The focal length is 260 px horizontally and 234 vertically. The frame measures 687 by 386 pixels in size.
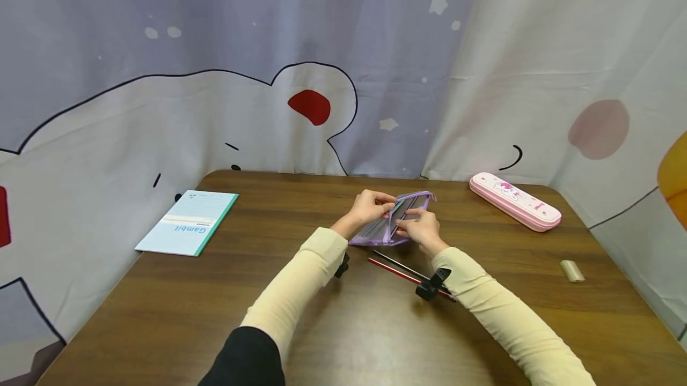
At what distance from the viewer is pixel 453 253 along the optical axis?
0.42 m

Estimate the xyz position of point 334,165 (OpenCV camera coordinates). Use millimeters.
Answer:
(-38, -93, 770)

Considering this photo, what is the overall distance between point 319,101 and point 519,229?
58.7 centimetres

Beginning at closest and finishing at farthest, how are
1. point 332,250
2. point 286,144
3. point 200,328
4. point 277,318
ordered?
point 277,318 → point 332,250 → point 200,328 → point 286,144

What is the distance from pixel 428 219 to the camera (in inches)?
19.78

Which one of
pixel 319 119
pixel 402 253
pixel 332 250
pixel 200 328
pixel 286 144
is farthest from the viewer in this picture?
pixel 286 144

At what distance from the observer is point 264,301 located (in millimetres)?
333

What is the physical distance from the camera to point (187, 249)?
1.873 ft

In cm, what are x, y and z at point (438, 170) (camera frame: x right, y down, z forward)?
(26.1, -7.6, 75.3)

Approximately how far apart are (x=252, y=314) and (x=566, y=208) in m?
0.79

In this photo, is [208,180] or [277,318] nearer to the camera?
[277,318]

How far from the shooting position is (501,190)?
0.67 metres

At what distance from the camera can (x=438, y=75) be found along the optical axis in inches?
21.94

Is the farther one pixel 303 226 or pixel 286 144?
pixel 286 144

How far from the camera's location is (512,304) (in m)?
0.36

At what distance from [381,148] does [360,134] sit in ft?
0.25

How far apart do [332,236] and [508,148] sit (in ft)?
1.85

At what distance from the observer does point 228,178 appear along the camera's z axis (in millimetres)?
787

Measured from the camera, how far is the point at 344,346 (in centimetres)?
43.3

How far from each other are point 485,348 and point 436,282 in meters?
0.14

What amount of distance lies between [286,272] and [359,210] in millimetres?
174

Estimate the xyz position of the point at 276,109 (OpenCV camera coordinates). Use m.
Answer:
(-0.177, -0.235, 0.658)
